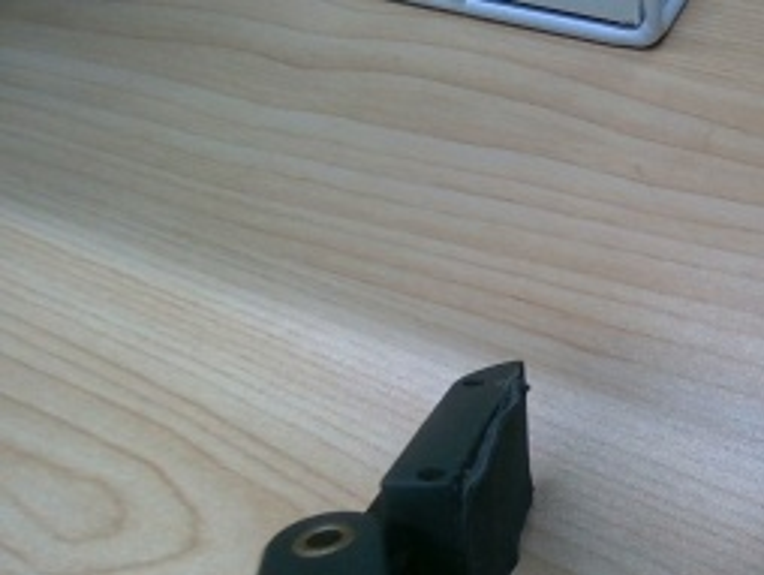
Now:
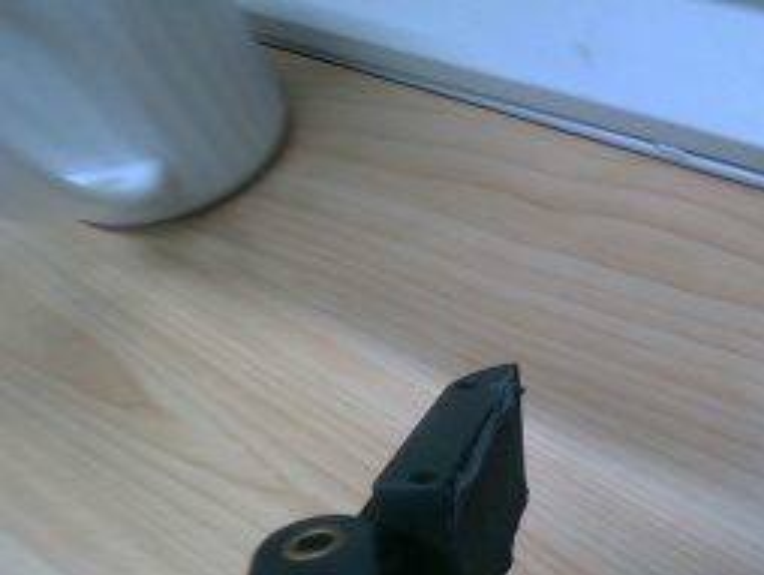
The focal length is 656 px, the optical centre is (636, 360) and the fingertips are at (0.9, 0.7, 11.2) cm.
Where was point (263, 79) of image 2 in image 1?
out of view
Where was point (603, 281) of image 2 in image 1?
[356, 137]
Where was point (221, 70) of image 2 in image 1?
out of view
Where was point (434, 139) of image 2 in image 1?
[165, 3]
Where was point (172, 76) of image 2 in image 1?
out of view
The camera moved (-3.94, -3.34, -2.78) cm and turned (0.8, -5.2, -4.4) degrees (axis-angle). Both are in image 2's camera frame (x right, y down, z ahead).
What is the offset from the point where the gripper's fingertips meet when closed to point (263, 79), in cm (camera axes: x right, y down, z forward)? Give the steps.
In image 1: out of view, so can't triangulate
Estimated depth ≈ 20.8 cm
Right of the camera ≈ -12.0 cm
Down from the camera ≈ -9.0 cm
From the fingertips = (right, down, depth) − fingertips = (-12.0, -9.0, 20.8) − (0.9, 0.7, 11.2) = (-12.9, -9.7, 9.6) cm
Is that point where the fingertips would close? no
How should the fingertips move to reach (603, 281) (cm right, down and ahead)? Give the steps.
In image 1: (356, 137)
Lens distortion: small
Without the rotation = (356, 137) rotated by (-0.8, 5.2, 4.4) degrees = (442, 136)
Shift in x = 442 − 603 = -161 px
Pixels from centre = 442 − 636 = -194 px
Depth = (focal length × move right − pixels from centre × move ahead) ÷ shift = (656 × (-3.94) − (-194) × (-2.78)) ÷ (-161) = (-2584.64 − 539.32) ÷ (-161) = -3123.96 ÷ (-161) = 19.4 cm
Right of the camera = (x − centre x) × depth ÷ focal length = (603 − 636) × 19.4 ÷ 656 = -1.0 cm
Down from the camera = (y − centre y) × depth ÷ focal length = (281 − 360) × 19.4 ÷ 656 = -2.3 cm
From the fingertips = (right, down, depth) − fingertips = (-1.0, -2.3, 19.4) − (0.9, 0.7, 11.2) = (-1.9, -3.0, 8.2) cm
Is that point where the fingertips would close? no
